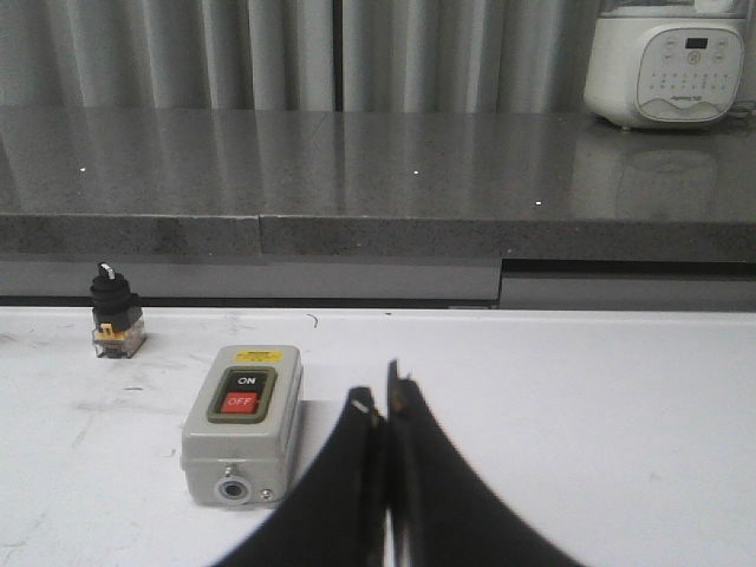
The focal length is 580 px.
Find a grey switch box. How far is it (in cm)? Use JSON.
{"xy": [242, 425], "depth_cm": 32.3}
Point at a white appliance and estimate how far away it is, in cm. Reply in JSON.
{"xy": [667, 65], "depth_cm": 81.9}
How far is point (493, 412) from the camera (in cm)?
41.6
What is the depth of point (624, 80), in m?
0.857
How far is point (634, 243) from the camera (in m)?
0.518
